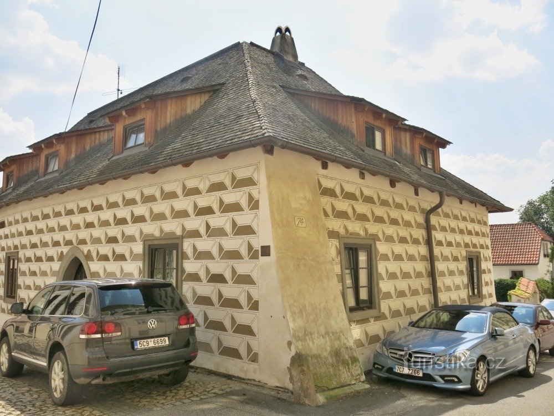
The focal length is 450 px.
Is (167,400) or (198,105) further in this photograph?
(198,105)

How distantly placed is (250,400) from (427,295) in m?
6.86

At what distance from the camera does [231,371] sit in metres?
7.91

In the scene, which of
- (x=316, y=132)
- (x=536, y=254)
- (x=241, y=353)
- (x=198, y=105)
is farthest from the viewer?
(x=536, y=254)

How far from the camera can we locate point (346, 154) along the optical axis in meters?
9.02

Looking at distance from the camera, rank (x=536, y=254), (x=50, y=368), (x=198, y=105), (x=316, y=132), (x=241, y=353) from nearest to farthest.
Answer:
(x=50, y=368) < (x=241, y=353) < (x=316, y=132) < (x=198, y=105) < (x=536, y=254)

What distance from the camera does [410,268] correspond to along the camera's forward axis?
11.3 metres

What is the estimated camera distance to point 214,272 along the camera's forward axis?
8.54 meters

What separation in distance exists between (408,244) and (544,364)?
167 inches

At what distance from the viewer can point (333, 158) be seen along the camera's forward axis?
8336 millimetres

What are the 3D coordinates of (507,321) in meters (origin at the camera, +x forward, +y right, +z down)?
(9.20, 4.69, 2.30)

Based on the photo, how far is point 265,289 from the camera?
298 inches

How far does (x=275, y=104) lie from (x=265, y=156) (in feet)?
7.66

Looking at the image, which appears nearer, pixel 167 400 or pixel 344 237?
pixel 167 400

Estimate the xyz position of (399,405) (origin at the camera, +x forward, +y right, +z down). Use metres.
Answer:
(6.81, 1.84, 2.96)

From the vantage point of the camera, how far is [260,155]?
25.8 ft

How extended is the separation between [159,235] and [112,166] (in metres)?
2.73

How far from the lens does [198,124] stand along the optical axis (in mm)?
10016

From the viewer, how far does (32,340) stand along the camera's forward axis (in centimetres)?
703

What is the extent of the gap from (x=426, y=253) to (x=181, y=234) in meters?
6.61

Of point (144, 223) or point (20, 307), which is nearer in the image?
point (20, 307)

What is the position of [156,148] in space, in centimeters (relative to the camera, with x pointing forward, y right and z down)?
(1037, -276, -136)

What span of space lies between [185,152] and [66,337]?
396 centimetres
